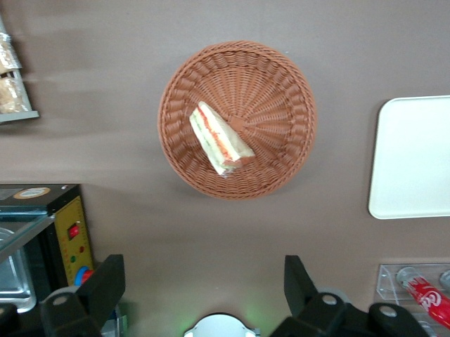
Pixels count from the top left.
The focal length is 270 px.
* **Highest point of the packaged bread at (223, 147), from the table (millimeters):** 129
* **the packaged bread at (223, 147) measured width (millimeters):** 64
